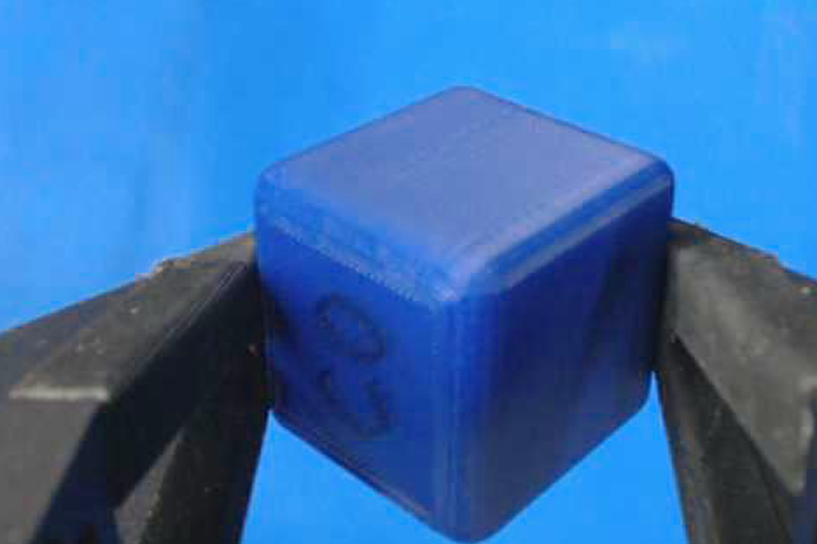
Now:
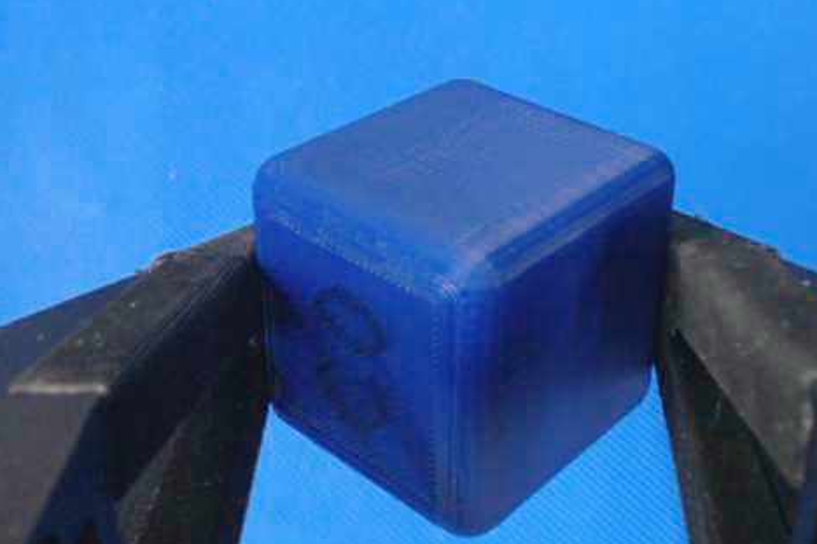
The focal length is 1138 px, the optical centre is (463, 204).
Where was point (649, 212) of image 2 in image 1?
moved
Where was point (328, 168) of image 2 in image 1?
moved
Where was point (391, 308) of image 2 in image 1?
moved
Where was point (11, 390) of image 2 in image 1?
on the gripper
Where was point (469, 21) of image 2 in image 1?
hidden
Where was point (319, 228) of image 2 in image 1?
moved
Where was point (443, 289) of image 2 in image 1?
moved
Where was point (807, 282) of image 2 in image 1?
on the gripper
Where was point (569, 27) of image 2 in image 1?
hidden
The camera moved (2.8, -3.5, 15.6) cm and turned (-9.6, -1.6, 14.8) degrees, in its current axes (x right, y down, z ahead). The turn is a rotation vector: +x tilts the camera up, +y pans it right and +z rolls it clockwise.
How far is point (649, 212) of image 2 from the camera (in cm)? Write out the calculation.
Same point in image 1: it moved, so can't triangulate
Depth by eye ≈ 14.0 cm
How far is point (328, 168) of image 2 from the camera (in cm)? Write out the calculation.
Same point in image 1: it moved, so can't triangulate
Depth by eye ≈ 13.8 cm
